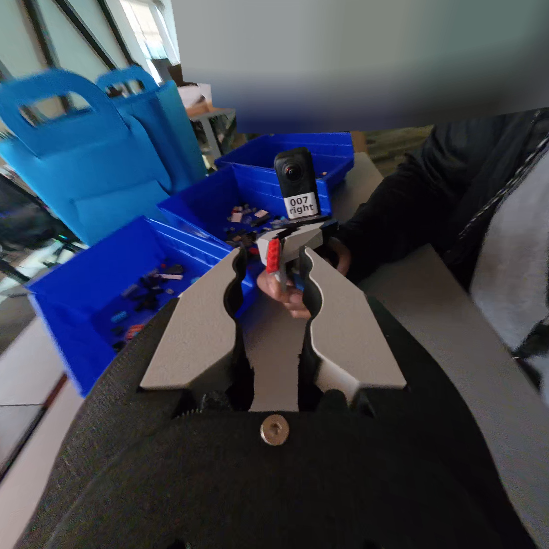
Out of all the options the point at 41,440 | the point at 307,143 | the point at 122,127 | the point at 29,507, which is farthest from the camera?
the point at 307,143

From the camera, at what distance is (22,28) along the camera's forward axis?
3646 millimetres

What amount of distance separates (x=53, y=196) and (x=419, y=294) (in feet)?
2.330

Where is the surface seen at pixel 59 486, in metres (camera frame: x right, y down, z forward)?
(-0.042, 0.042, 0.046)

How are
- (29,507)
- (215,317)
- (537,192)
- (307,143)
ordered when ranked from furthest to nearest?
(307,143)
(29,507)
(537,192)
(215,317)

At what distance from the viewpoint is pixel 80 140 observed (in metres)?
0.419

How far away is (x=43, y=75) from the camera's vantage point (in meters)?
0.343

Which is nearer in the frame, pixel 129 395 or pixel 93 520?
pixel 93 520

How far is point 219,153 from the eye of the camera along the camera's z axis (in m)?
1.496

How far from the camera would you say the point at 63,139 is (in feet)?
1.362

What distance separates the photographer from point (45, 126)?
15.79 inches

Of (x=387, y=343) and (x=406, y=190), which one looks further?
(x=406, y=190)

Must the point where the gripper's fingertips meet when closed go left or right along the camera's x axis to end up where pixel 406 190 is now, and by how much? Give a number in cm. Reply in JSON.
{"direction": "right", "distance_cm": 19.9}

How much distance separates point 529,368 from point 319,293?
0.976ft

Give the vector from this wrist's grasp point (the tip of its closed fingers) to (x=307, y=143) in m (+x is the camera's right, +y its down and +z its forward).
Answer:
(0.089, -0.334, 0.466)

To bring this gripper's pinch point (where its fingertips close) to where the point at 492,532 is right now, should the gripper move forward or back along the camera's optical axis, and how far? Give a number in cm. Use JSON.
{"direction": "back", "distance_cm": 11.4}

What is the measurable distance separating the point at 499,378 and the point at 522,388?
0.055ft

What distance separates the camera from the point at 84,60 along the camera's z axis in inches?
185.20

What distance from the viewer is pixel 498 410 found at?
0.220 meters

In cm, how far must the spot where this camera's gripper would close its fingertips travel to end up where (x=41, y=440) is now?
39.6

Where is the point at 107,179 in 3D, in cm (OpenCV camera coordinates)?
(-33.9, -19.1, 46.6)

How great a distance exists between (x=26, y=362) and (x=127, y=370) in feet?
1.679

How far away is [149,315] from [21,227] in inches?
97.80

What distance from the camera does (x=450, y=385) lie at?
0.063m

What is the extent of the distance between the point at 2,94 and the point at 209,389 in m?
0.582

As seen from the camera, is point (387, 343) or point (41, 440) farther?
point (41, 440)

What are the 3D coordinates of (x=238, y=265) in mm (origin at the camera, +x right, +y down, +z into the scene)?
(-18, -4, 116)
